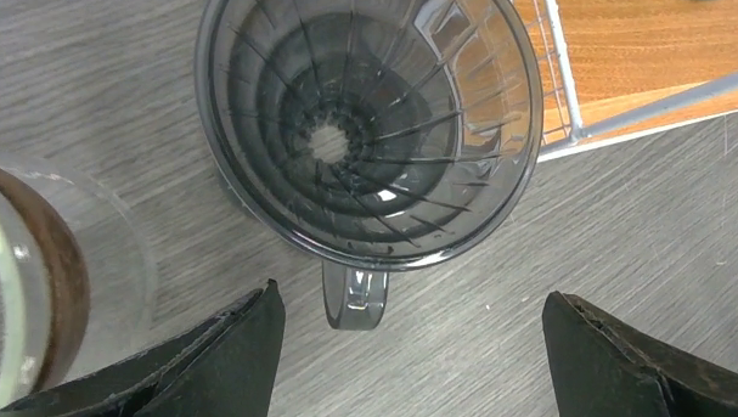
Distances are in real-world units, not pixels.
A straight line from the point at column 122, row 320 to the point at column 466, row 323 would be 14 cm long.
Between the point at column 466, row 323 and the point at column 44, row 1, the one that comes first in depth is the point at column 44, row 1.
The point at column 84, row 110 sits 21 cm from the camera.
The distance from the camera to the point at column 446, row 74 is 18 cm.
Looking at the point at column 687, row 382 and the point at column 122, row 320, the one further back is the point at column 122, row 320.
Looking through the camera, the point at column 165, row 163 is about 21 cm away.
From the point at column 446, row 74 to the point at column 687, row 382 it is 13 cm.
